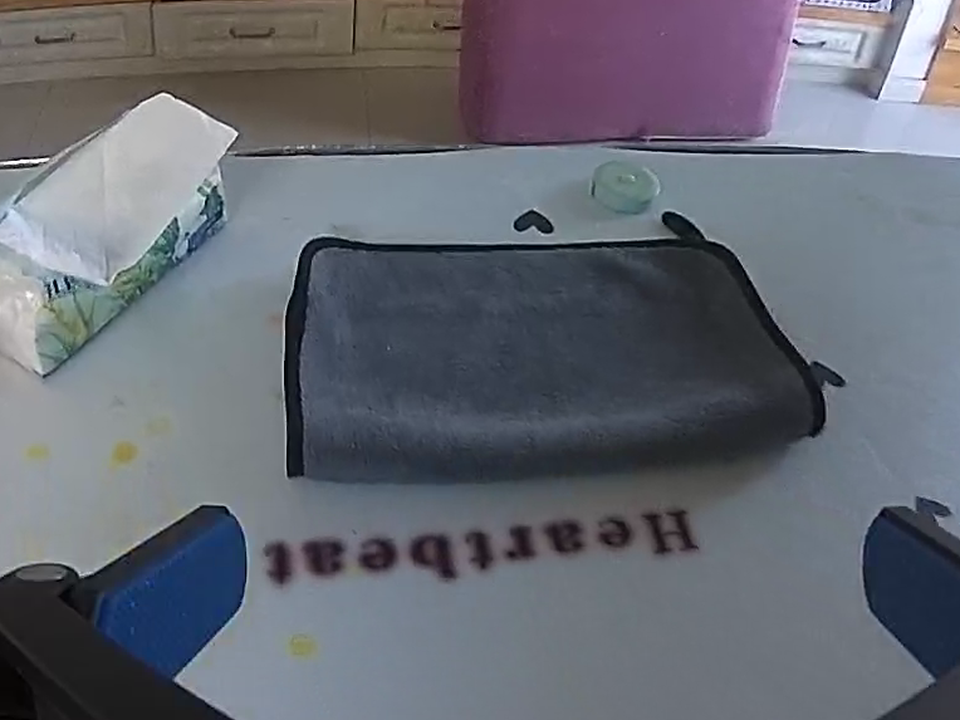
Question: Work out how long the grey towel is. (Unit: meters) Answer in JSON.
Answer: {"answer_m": 0.297}

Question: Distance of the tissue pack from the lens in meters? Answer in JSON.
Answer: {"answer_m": 0.462}

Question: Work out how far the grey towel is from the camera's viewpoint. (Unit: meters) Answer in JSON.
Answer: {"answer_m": 0.538}

